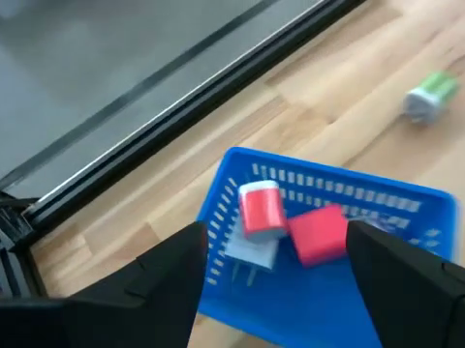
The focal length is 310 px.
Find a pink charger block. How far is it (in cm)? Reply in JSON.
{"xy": [318, 227], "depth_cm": 22.1}
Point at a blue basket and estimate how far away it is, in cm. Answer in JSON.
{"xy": [300, 308], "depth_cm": 22.6}
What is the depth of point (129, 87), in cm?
158.9
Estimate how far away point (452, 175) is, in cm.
25.3
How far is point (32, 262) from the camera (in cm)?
27.9
